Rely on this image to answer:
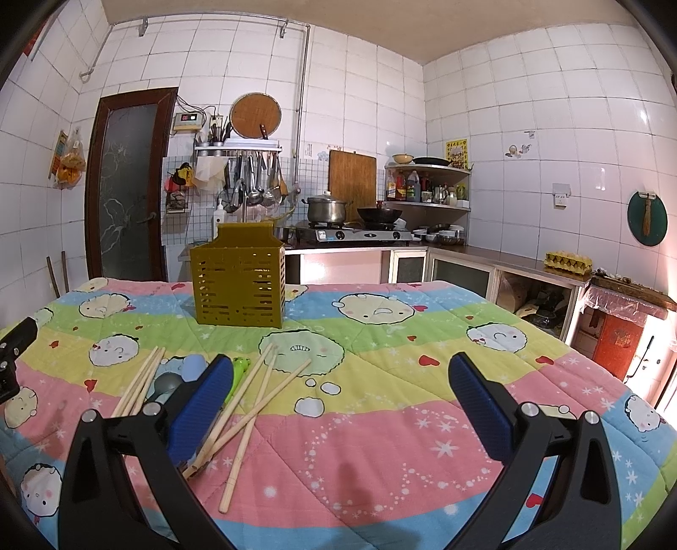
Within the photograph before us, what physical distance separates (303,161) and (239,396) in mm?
1812

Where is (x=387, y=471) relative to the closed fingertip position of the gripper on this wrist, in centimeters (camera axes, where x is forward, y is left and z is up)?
(2.3, -3.4, -10.7)

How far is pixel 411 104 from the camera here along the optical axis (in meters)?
2.104

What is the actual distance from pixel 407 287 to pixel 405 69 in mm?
2621

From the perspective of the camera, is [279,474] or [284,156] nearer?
[279,474]

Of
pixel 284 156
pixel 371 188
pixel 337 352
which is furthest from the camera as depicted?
pixel 371 188

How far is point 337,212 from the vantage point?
60.93 inches

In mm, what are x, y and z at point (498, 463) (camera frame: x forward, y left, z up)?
(138, -127, -148)

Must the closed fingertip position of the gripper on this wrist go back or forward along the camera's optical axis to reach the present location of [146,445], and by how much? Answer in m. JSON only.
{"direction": "back", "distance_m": 0.085}

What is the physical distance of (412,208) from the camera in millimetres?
2218

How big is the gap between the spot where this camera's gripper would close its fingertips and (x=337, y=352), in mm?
214

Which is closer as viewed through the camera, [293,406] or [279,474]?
[279,474]

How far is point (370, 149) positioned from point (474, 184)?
3.061 ft

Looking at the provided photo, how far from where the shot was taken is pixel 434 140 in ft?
7.167

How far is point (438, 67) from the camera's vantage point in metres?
1.887

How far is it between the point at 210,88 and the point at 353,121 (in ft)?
3.844

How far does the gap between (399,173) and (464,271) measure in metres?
1.104

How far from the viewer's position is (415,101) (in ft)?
6.964

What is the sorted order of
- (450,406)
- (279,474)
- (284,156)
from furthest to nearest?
(284,156) > (450,406) > (279,474)

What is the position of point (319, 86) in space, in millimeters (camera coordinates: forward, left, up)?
(1666, 157, 1522)

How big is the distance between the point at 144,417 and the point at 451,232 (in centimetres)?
213.5

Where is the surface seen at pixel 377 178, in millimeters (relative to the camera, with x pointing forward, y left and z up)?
(2098, -325, 844)

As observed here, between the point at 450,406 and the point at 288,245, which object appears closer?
the point at 450,406

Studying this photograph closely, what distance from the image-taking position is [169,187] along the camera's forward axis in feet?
4.350

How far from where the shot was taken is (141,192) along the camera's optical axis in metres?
1.290

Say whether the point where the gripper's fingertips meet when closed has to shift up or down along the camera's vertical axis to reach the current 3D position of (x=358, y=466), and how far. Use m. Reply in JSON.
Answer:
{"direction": "down", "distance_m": 0.105}

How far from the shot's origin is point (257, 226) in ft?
1.464
